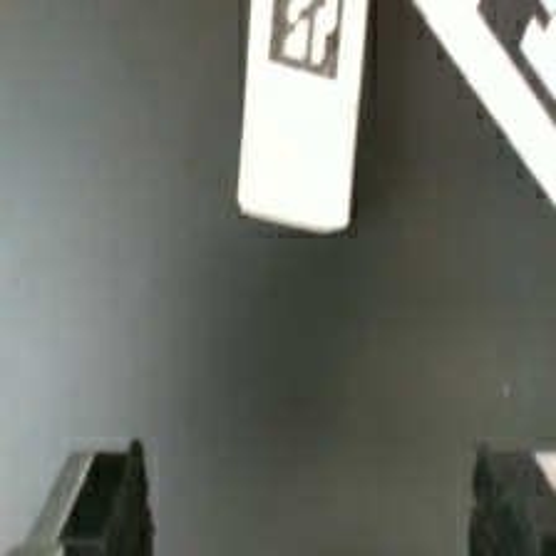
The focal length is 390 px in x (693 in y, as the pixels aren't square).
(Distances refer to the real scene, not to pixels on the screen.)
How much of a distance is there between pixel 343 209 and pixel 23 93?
0.106m

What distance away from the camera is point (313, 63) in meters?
0.106

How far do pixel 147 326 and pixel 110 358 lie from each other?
0.044ft

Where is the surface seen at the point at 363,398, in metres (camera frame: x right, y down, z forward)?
(0.029, 0.025, 0.138)

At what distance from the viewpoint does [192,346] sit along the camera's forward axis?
133 millimetres

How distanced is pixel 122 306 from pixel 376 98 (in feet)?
0.314

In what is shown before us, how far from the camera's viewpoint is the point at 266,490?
13.5cm

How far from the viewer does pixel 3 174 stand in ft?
0.419

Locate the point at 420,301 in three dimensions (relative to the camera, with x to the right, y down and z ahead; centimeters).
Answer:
(4.9, 0.6, 14.0)

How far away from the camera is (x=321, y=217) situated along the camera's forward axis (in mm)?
106

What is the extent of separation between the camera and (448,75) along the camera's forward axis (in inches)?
5.52

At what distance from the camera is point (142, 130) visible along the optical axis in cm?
13.1

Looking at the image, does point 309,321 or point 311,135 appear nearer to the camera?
point 311,135

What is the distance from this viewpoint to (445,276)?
5.52 inches

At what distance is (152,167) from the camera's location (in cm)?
13.2

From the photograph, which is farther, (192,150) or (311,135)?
(192,150)

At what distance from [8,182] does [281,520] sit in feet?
0.361

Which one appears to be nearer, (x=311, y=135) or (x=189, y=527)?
(x=311, y=135)

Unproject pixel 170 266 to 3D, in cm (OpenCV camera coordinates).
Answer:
(-3.8, -0.1, 13.2)

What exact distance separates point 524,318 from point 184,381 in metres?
0.122

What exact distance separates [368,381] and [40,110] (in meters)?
0.121
